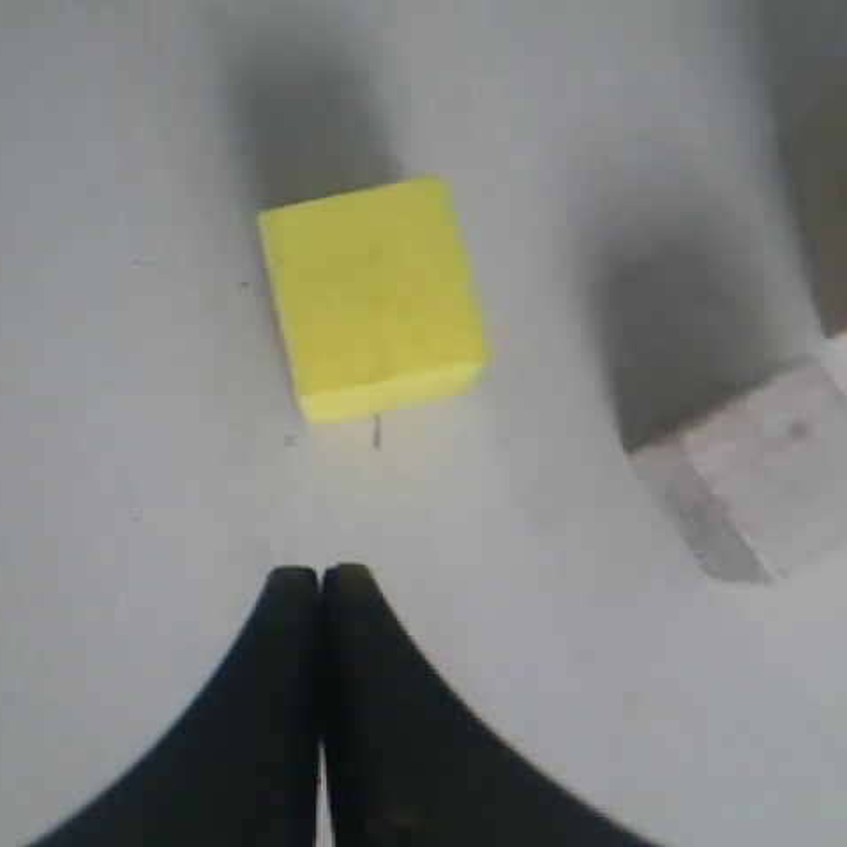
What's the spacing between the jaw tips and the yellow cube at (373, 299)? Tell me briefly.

Close to 160 millimetres.

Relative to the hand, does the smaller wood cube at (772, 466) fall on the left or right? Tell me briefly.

Right!

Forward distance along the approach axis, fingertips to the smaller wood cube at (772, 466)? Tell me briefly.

135 millimetres more.

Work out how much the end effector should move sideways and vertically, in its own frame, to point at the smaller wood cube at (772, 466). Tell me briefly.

You'd move 138 millimetres right and 39 millimetres down.

